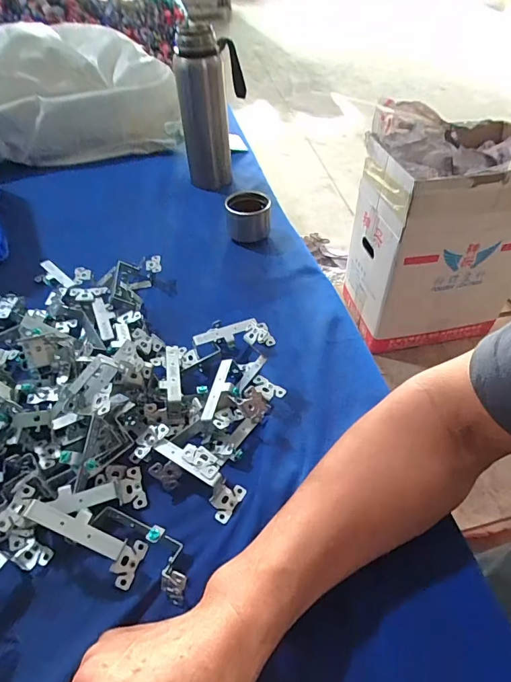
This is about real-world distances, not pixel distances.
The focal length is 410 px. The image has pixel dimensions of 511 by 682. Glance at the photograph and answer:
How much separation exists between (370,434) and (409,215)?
0.739m

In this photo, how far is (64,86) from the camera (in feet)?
2.436

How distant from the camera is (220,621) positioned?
23.8 cm

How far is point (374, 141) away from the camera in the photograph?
100.4 cm

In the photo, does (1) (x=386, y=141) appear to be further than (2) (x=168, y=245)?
Yes

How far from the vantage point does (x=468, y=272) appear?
1055 mm

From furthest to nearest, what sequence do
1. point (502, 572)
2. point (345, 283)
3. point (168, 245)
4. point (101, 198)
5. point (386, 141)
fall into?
point (345, 283)
point (386, 141)
point (101, 198)
point (168, 245)
point (502, 572)

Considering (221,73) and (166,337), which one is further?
(221,73)

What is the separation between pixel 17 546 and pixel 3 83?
77.7cm

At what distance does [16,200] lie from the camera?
689mm

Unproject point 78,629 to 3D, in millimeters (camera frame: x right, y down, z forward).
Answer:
(-121, 198, 281)

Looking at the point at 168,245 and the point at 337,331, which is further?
the point at 168,245

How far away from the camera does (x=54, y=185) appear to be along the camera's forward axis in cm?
71.7

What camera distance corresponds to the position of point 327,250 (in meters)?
1.780

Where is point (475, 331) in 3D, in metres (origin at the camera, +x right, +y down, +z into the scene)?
(0.665, -0.030, 1.243)

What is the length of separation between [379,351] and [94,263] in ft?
2.867

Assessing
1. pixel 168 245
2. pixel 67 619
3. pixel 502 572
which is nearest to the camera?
pixel 67 619

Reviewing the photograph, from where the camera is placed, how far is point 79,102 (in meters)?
0.734

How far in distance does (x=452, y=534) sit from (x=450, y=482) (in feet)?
0.140

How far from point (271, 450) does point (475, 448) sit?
163 millimetres

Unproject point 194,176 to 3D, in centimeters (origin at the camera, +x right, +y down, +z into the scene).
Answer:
(-10.7, -28.9, 72.1)

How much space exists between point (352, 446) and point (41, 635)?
252mm

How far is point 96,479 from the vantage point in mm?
331
